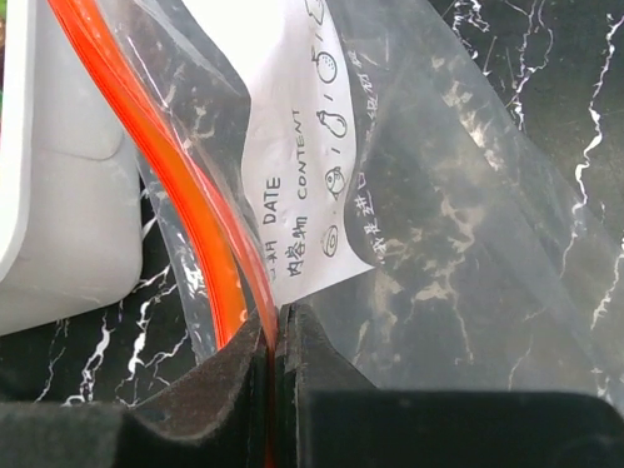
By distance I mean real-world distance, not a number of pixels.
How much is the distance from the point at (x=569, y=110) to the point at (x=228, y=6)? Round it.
10 inches
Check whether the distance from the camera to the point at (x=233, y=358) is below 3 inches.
No
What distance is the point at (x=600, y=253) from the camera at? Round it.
12 inches
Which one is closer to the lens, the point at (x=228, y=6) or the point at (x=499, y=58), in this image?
The point at (x=228, y=6)
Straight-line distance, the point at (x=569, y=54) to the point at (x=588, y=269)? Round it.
5 inches
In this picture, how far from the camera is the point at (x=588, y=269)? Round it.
12 inches
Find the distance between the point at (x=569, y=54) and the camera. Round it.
13 inches
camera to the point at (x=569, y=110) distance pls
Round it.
13 inches
